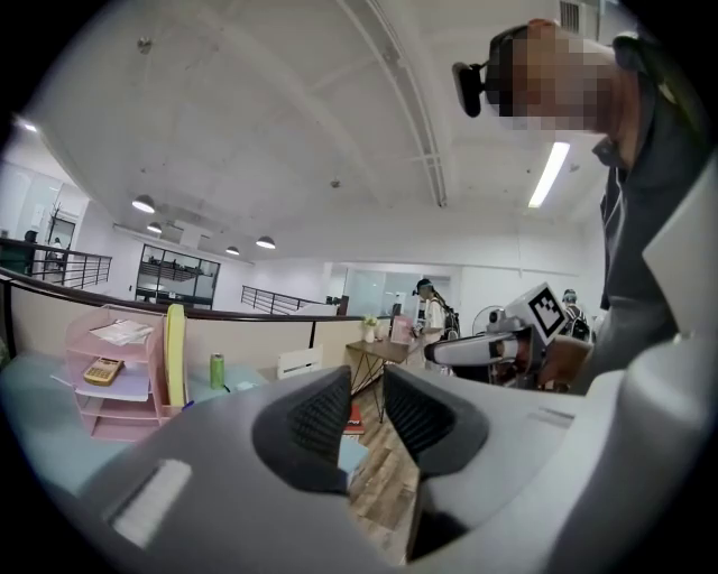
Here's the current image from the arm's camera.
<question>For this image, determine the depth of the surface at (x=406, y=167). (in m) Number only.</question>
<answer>2.63</answer>
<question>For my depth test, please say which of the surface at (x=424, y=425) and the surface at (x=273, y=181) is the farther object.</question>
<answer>surface at (x=273, y=181)</answer>
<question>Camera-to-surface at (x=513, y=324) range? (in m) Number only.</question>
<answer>0.17</answer>
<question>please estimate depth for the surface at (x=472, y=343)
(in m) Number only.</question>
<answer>0.17</answer>
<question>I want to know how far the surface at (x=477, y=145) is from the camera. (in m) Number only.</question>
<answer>1.69</answer>
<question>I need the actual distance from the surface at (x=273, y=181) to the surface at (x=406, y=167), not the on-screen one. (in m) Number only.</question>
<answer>2.92</answer>
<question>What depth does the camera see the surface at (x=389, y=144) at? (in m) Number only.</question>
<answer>2.19</answer>
